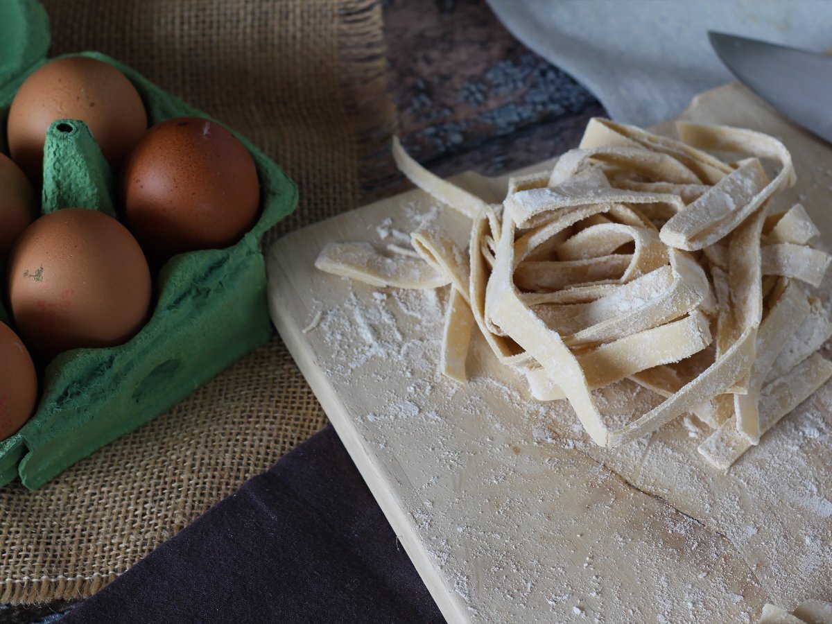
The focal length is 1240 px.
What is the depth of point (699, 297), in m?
0.40
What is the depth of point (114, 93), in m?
0.43
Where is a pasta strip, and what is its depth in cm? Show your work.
Position in the image: (633, 353)
Edge pixels: (535, 387), (708, 328)
Apparent size = sqrt((708 - 535)^2 + (387 - 328)^2) = 183 px
Real size: about 5.9 cm
Distance = focal length * real size / apparent size = 1240 * 5.9 / 183 = 40.0 cm
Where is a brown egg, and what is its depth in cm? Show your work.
Position in the image: (78, 283)
Edge pixels: (41, 356), (109, 216)
Apparent size = sqrt((109 - 41)^2 + (356 - 216)^2) = 156 px
Real size: about 4.8 cm
Distance = focal length * real size / apparent size = 1240 * 4.8 / 156 = 38.2 cm
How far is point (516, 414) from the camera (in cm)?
41.1
